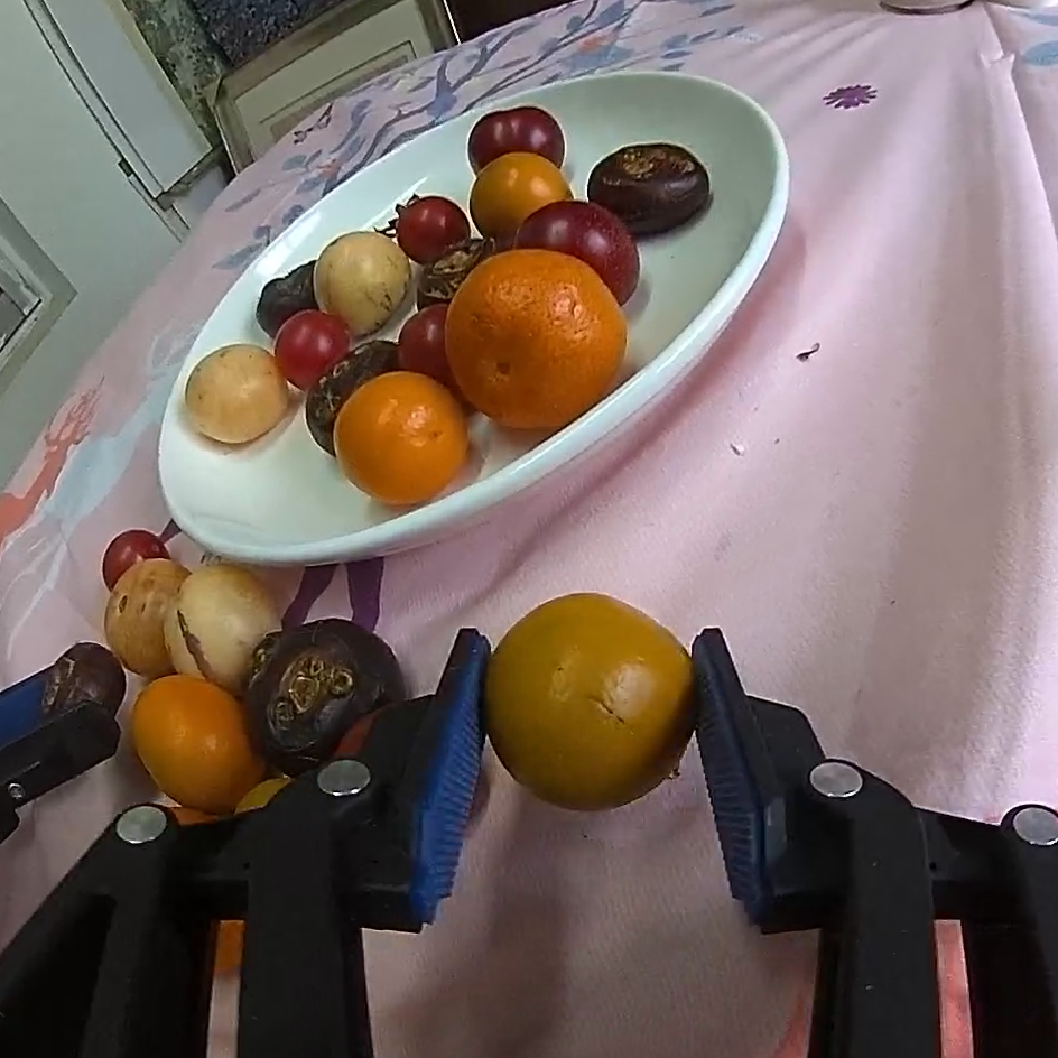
Query: If a visual-servo error is the smaller orange @ (398, 432)'s pixel position minus the red tomato-like fruit @ (578, 229)'s, does the x part of that error point right or left?
Result: Left.
Query: If the red tomato-like fruit @ (578, 229) were in the middle of the frame, which direction, right or left, would the camera turn to put the smaller orange @ (398, 432) there instead?
Result: Left.
Query: If the image centre were the origin and the x-axis pointed left, would the red tomato @ (311, 340)'s x value be negative or positive?
Result: Positive.
Query: Panning which way, right or left, would bring the red tomato @ (311, 340) through the centre of the view before it exits?
Result: Left.
Query: In pixel coordinates with the origin at the top-left and y increasing downward, which has the smaller y value: the red tomato-like fruit @ (578, 229) or the smaller orange @ (398, 432)?
Result: The red tomato-like fruit.
